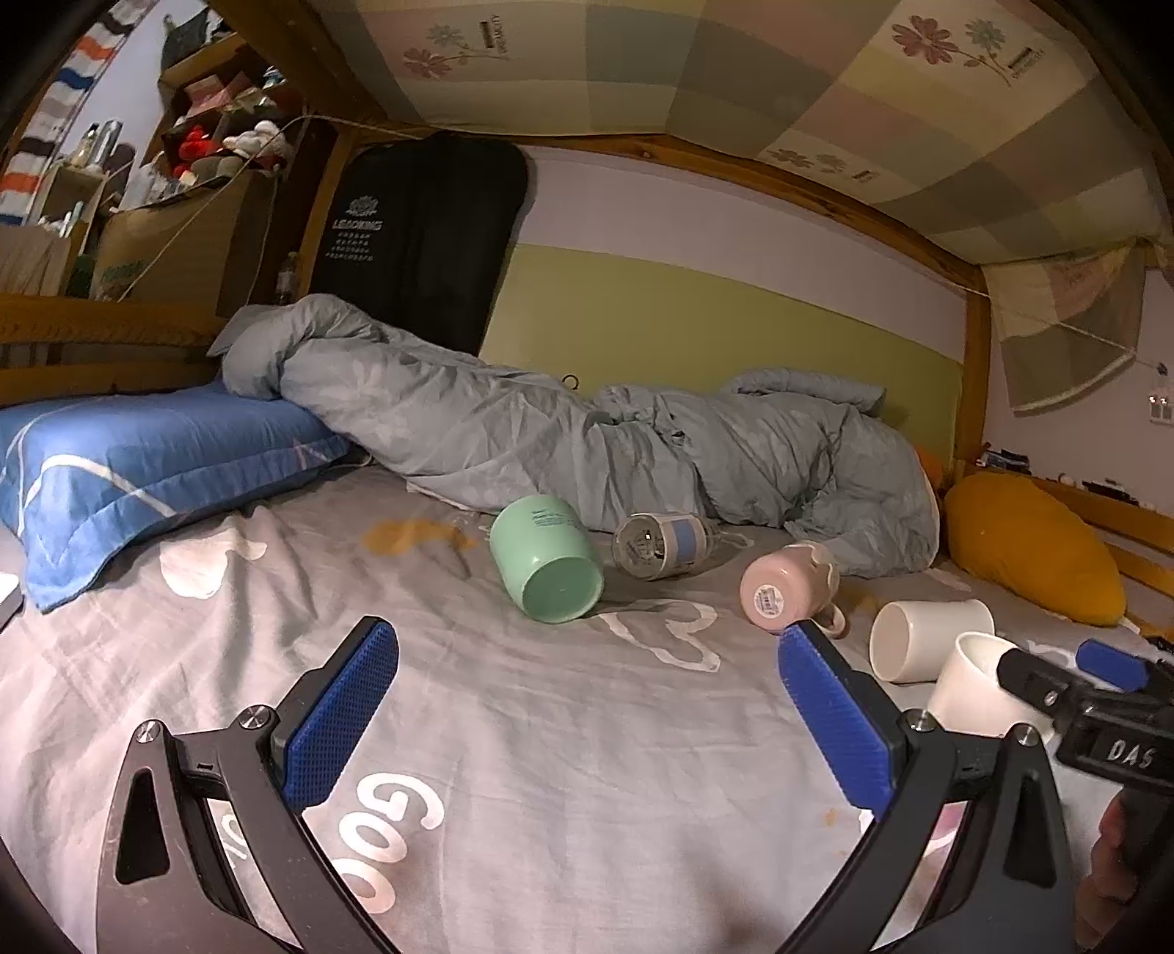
The horizontal direction the pink mug @ (782, 588) must move in the image to reach the green mug @ (547, 558) is left.
With the plain white cup as the reference, the blue label lies to the left in the picture.
the plain white cup is the destination; in depth from the camera, the blue label goes closer
